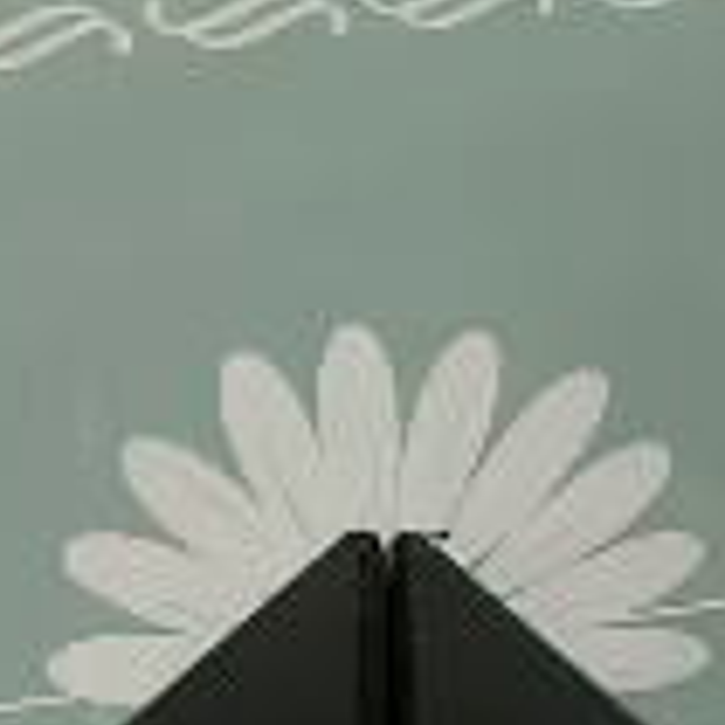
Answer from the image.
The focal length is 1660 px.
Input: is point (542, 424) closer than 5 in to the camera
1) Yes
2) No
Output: 2) No
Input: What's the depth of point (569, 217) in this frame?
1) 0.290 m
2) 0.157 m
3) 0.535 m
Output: 1) 0.290 m
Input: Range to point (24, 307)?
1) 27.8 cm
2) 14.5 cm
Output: 1) 27.8 cm
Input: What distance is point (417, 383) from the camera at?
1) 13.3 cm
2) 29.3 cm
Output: 2) 29.3 cm
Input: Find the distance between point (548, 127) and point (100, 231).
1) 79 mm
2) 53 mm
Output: 1) 79 mm
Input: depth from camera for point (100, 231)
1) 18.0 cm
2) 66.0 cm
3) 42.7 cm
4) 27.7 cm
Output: 4) 27.7 cm
